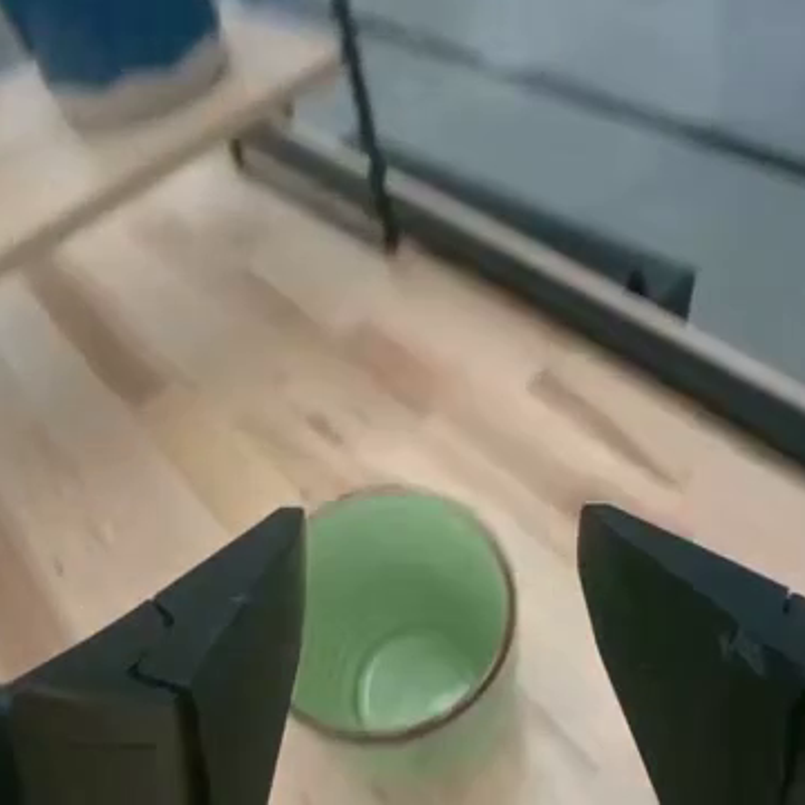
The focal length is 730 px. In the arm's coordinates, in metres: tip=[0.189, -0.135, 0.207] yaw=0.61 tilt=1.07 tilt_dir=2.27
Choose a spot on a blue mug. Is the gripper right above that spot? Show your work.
Blue mug: at (115, 45)
Going straight down, the gripper lands: below the image
Offset right in the image ≈ -0.151 m
Offset up in the image ≈ 0.318 m
Image right, in the arm's axes = (cos(yaw), sin(yaw)) = (cos(0.61), sin(0.61)) = (0.820, 0.573)
Image up, in the arm's axes = (-sin(yaw), cos(yaw)) = (-0.573, 0.820)
Move = offset right × image right + offset up × image up = -0.151 × (0.820, 0.573) + 0.318 × (-0.573, 0.820) = (-0.306, 0.174) m
Target = tip + move = (0.189, -0.135) + (-0.306, 0.174) = (-0.117, 0.039) m
Distance to move = √((-0.306)² + 0.174²) = 0.352 m
Lined up (within 0.02 m)? 0.352 ≥ 0.02, so no
